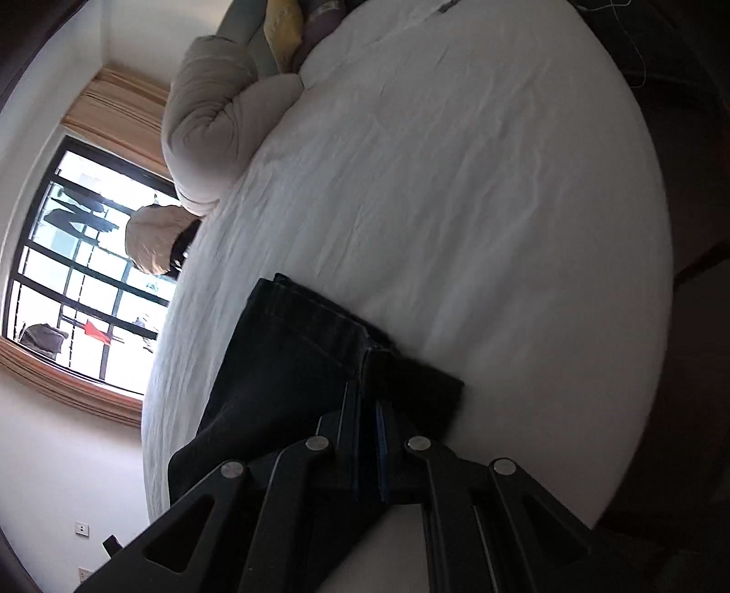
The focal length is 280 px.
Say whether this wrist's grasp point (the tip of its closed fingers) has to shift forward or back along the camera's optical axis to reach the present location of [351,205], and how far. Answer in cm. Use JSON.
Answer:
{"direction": "forward", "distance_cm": 7.1}

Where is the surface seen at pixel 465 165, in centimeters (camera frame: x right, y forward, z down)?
(5.5, 13.5, -8.3)

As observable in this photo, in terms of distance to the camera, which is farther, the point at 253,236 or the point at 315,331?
the point at 253,236

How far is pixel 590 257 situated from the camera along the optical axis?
0.080m

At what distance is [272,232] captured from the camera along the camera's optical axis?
297 millimetres

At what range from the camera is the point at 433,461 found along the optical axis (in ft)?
0.226

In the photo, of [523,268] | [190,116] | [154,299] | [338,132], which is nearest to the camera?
[523,268]

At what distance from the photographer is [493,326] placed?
101mm

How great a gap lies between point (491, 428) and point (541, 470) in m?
0.026

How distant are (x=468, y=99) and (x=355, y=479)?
9.17 inches

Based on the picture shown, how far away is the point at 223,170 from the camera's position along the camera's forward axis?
2.520ft

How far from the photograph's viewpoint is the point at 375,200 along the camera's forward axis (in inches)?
7.13

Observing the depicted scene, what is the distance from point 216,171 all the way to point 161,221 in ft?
4.447

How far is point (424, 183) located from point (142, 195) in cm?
291.6

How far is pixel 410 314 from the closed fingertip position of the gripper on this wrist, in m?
0.041

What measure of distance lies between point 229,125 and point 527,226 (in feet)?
3.061

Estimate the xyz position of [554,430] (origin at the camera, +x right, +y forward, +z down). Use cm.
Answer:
(6.3, 7.3, 3.9)

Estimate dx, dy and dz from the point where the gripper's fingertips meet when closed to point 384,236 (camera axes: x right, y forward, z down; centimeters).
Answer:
(1.0, 3.3, -8.3)

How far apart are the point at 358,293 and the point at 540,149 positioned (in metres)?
0.131

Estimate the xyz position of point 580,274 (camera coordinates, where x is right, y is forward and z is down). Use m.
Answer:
(0.080, 0.082, -0.015)

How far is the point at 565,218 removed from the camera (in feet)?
0.296

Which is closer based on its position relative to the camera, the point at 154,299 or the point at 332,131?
the point at 332,131

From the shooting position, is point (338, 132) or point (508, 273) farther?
point (338, 132)

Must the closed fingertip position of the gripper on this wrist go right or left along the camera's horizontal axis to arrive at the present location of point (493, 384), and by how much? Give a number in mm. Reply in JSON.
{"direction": "right", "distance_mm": 46}

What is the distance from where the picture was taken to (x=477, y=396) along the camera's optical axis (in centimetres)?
9.7

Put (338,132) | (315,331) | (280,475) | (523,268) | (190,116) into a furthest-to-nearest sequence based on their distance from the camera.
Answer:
1. (190,116)
2. (338,132)
3. (315,331)
4. (523,268)
5. (280,475)

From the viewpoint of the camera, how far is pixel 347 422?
0.095 metres
